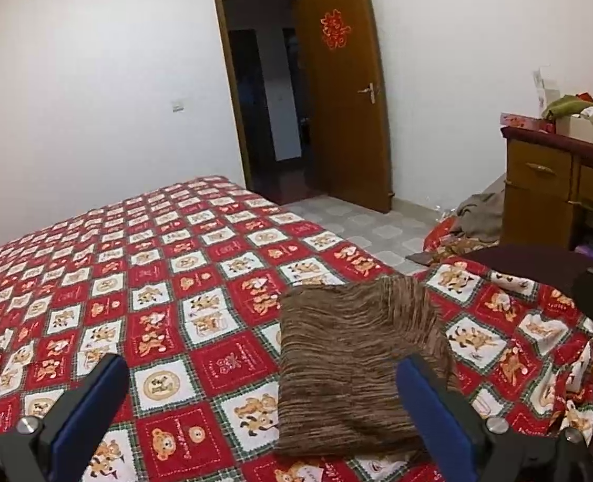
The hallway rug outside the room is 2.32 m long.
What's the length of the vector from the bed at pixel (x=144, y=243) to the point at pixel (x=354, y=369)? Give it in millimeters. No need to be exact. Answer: Around 701 mm, point to point.
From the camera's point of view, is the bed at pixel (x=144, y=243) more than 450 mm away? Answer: Yes.
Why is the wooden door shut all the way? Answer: The door isn't shut; it's standing open.
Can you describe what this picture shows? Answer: A bedroom with a bed covered in a red and white teddy bear patchwork print, a folded brown striped cloth lying on it between two gripper fingers, and an open wooden door and a wooden cabinet in the background.
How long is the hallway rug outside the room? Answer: 2.32 m
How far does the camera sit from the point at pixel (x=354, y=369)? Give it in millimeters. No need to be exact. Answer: Estimated at 320 mm.
